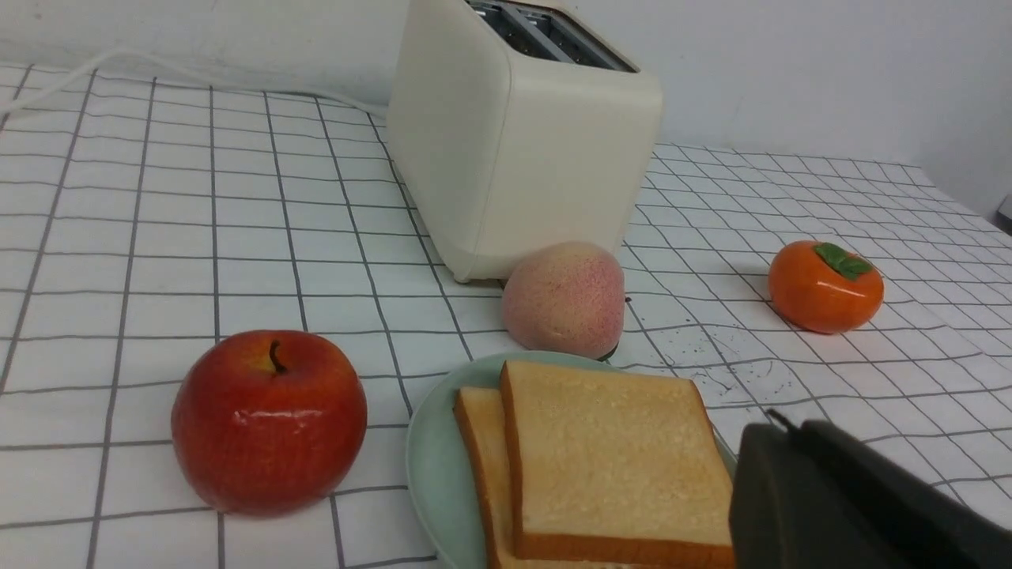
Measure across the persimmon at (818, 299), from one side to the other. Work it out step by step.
Real size: about 7.2 cm
Edge pixels: (805, 328), (842, 249)
Apparent size = sqrt((842 - 805)^2 + (328 - 249)^2) = 87 px
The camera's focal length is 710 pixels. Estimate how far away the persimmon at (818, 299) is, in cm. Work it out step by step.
Depth = focal length * real size / apparent size = 710 * 7.2 / 87 = 58.8 cm
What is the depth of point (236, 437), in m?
0.273
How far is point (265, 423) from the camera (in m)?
0.275
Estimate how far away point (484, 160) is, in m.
0.436
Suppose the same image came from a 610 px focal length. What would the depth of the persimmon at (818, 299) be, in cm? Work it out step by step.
Depth = focal length * real size / apparent size = 610 * 7.2 / 87 = 50.5 cm
